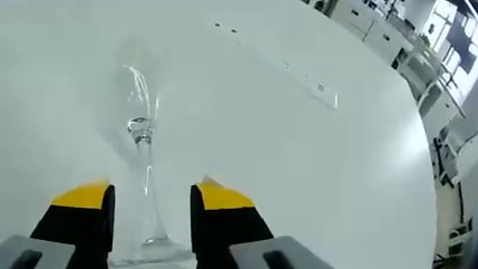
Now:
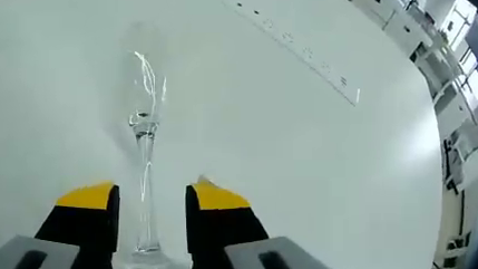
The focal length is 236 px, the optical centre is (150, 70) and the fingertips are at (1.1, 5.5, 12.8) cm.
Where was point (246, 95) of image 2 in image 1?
[232, 104]
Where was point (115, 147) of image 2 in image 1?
[111, 152]
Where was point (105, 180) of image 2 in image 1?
[100, 180]
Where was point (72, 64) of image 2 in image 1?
[67, 77]
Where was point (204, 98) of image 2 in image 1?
[194, 107]
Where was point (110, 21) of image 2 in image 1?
[101, 40]
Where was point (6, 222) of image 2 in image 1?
[1, 222]
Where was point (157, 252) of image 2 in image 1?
[165, 241]
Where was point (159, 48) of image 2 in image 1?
[150, 63]
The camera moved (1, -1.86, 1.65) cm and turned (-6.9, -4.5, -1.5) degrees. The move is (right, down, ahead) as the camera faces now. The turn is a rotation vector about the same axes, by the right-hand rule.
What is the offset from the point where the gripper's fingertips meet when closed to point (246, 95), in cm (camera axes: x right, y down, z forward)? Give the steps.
Same point in image 1: (232, 104)
Lens distortion: small
Corrected for the turn = (232, 104) rotated by (6.9, 4.5, 1.5) degrees = (252, 78)
Parallax in y = 78 - 95 = -17 px
Pixels from centre = 78 - 70 = 8 px
Depth = (focal length * move down - pixels from centre * move ahead) / parallax = (236 * (-1.86) - 8 * 1.65) / (-17) = (-438.96 - 13.2) / (-17) = -452.16 / (-17) = 26.6 cm
Right of the camera ≈ 11.6 cm
Down from the camera ≈ 3.0 cm
Offset = (right, down, depth) - fingertips = (11.6, 3.0, 26.6) - (1.1, 5.5, 12.8) = (10.5, -2.5, 13.8) cm
Would the fingertips close on that exact spot? no
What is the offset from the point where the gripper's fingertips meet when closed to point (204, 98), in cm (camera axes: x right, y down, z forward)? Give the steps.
Same point in image 1: (194, 107)
Lens distortion: small
Corrected for the turn = (194, 107) rotated by (6.9, 4.5, 1.5) degrees = (212, 80)
Parallax in y = 80 - 98 = -18 px
Pixels from centre = 80 - 70 = 10 px
Depth = (focal length * move down - pixels from centre * move ahead) / parallax = (236 * (-1.86) - 10 * 1.65) / (-18) = (-438.96 - 16.5) / (-18) = -455.46 / (-18) = 25.3 cm
Right of the camera = (x - centre x) * depth / focal length = (204 - 150) * 25.3 / 236 = 5.8 cm
Down from the camera = (y - centre y) * depth / focal length = (98 - 70) * 25.3 / 236 = 3.0 cm
Offset = (right, down, depth) - fingertips = (5.8, 3.0, 25.3) - (1.1, 5.5, 12.8) = (4.7, -2.5, 12.5) cm
Would the fingertips close on that exact spot? no
